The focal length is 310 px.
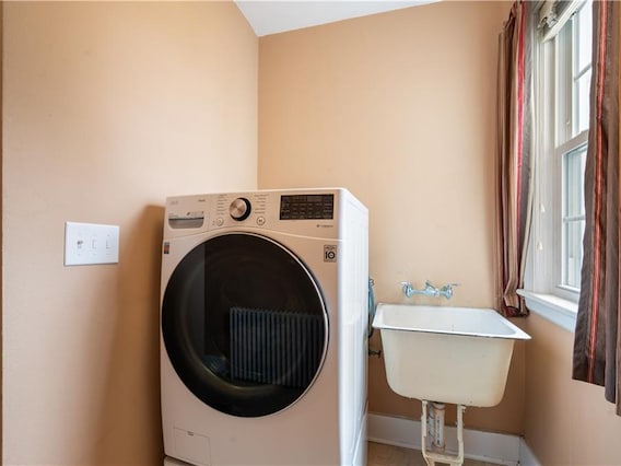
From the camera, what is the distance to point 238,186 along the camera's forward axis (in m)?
1.84

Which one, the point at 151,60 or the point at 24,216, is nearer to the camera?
the point at 24,216

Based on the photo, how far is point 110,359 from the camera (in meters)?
0.97

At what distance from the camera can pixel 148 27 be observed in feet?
3.76

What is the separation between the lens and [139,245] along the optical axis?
1.08 meters

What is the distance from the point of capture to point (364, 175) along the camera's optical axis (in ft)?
6.26

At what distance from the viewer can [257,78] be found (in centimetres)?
214

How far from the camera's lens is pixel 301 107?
6.71 ft

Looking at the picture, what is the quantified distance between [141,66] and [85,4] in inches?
8.8

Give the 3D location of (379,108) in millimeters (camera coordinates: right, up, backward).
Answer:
(422, 757, -1897)

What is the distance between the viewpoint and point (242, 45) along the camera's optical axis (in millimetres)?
1904

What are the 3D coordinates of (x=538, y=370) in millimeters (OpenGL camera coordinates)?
(1094, -659, -1504)

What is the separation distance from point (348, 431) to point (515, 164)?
1.38 m

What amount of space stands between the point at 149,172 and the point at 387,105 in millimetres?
1408

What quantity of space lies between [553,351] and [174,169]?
1.77 m

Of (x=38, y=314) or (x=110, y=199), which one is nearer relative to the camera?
(x=38, y=314)

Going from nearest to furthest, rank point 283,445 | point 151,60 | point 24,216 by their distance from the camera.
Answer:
point 24,216, point 283,445, point 151,60

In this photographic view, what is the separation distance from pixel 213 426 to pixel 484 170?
1.77 metres

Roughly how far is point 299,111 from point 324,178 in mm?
493

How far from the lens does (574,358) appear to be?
0.83 meters

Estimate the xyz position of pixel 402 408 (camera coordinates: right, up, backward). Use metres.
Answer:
(0.54, -1.02, -1.81)

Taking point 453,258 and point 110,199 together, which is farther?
point 453,258

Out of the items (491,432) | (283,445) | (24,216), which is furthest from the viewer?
(491,432)
